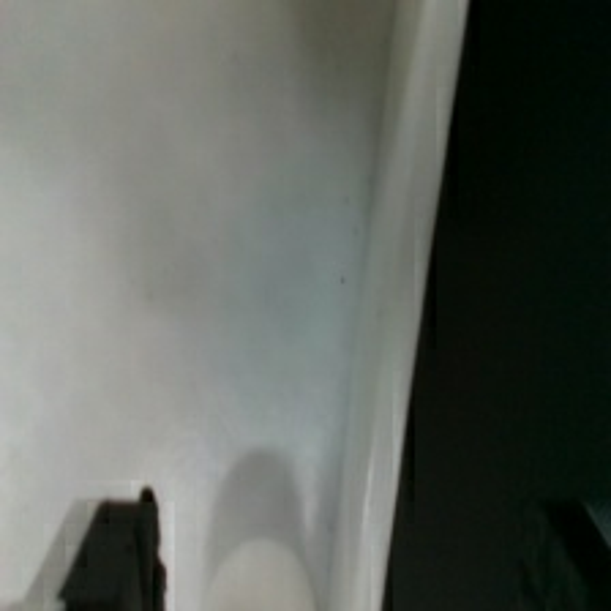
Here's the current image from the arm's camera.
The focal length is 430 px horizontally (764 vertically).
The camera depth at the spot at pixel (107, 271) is 11.5 cm.
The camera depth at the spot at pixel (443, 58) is 11.2 cm.
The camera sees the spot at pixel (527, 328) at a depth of 13.0 cm.
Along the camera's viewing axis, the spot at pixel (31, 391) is 11.9 cm out.
